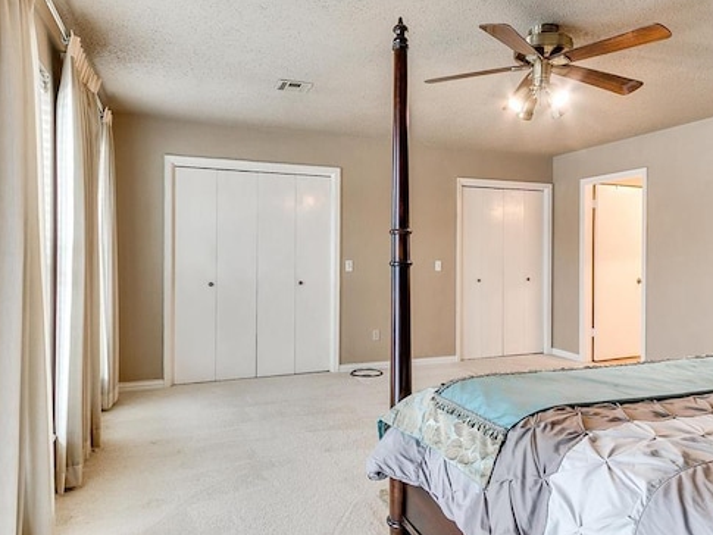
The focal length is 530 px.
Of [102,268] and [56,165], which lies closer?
[56,165]

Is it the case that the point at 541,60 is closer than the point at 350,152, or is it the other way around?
the point at 541,60

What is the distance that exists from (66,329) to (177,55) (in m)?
1.63

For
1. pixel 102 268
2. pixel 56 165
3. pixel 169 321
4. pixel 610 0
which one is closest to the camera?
pixel 610 0

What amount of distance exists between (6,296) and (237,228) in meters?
3.33

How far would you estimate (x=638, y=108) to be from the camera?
389 cm

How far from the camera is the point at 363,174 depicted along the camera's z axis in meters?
5.33

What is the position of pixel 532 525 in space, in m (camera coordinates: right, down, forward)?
(0.41, 0.59, 1.20)

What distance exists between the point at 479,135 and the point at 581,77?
2.44 m

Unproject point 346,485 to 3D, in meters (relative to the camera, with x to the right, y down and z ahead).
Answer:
(-0.05, 1.13, 2.78)

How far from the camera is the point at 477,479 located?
140cm

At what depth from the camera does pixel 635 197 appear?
5.68m

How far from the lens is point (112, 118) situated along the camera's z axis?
4.53m

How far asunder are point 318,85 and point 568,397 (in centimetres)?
280

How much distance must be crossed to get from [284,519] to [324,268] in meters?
3.04

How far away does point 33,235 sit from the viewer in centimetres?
191

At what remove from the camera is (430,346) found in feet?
18.4

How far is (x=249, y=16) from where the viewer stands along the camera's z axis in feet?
8.45

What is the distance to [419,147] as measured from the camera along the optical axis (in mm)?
5489

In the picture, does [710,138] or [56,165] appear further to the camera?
[710,138]

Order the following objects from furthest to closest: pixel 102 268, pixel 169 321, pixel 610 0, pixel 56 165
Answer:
pixel 169 321
pixel 102 268
pixel 56 165
pixel 610 0

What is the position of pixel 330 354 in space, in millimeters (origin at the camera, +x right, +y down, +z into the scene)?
(-250, 864, 5312)

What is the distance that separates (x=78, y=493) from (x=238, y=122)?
123 inches
